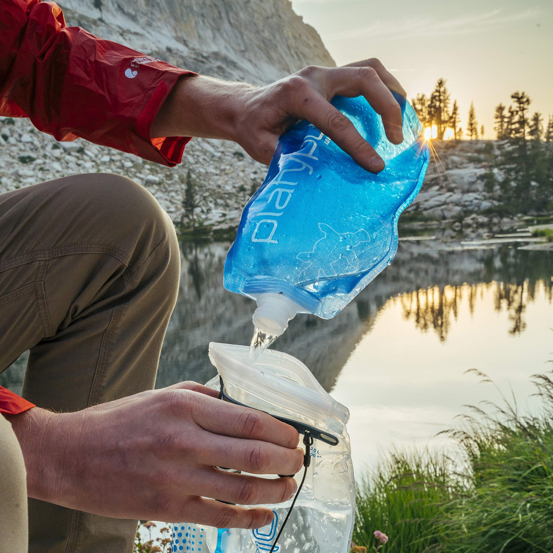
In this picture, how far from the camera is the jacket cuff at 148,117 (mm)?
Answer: Somewhere near 697 millimetres.
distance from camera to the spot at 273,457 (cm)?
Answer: The camera is 46.9 centimetres from the spot at 273,457.
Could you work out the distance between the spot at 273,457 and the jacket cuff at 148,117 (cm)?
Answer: approx 36.4 centimetres
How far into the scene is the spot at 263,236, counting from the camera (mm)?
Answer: Somewhere near 562 millimetres.
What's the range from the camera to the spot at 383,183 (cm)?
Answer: I'd estimate 62.9 centimetres.
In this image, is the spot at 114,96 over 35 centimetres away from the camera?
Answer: Yep
